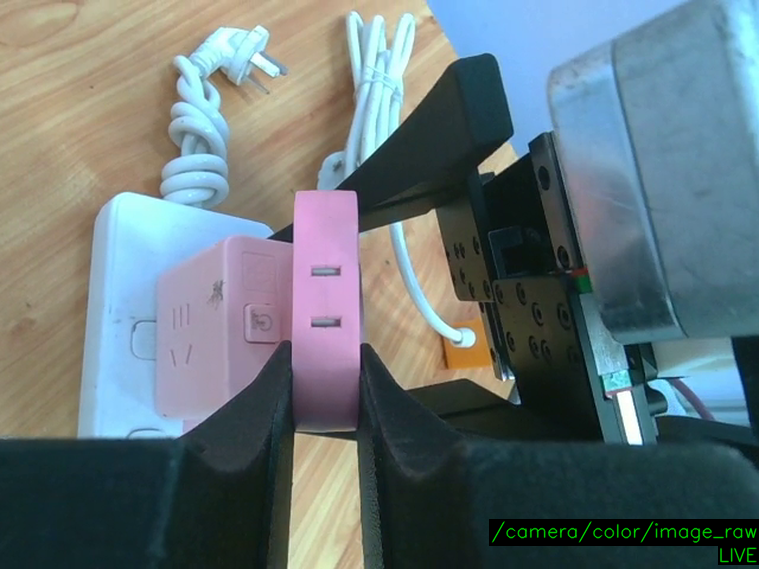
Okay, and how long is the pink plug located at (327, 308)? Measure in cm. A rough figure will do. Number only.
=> 6
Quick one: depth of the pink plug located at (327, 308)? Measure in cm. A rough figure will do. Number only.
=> 12
